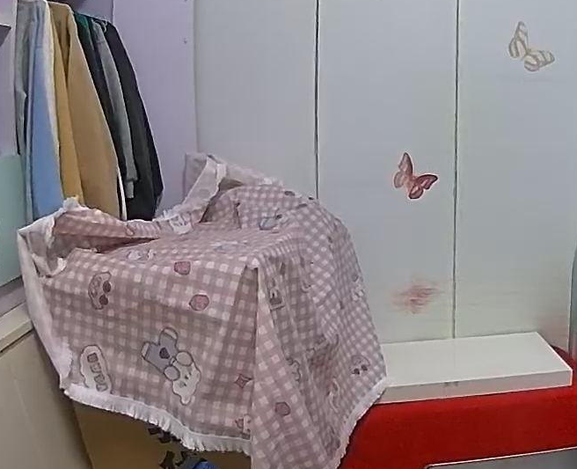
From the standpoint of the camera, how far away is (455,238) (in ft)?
5.123

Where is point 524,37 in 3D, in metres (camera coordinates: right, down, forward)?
(0.654, -0.604, 1.429)

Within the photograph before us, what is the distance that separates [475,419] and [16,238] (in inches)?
45.26

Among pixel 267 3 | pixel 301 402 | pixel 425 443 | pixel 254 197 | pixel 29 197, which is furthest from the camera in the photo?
pixel 267 3

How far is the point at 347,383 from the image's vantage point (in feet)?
4.251

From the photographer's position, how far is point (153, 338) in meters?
0.897

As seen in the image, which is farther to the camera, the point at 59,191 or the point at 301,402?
the point at 59,191

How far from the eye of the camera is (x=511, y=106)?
1.471 m

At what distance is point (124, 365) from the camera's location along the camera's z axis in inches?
36.11

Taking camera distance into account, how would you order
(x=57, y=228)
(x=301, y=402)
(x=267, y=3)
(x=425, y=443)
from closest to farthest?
(x=301, y=402) < (x=57, y=228) < (x=425, y=443) < (x=267, y=3)

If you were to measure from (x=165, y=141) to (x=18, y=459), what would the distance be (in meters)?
0.968

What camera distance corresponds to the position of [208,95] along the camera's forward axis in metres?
1.581

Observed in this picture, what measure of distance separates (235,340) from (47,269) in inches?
15.96

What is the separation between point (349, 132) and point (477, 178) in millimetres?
396

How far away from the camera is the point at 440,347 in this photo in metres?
1.538

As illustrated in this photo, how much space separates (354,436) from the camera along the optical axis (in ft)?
4.215

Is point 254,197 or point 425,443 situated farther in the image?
point 254,197

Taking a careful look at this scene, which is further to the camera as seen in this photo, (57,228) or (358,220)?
(358,220)

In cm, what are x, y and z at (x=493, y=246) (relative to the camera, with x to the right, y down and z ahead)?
(60.8, 3.1, 155.0)

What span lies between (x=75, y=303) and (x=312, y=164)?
85.7 centimetres

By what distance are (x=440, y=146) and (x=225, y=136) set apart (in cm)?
62.7

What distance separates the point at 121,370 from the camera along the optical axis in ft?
3.012

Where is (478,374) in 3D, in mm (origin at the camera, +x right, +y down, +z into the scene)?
(494, 367, 1334)
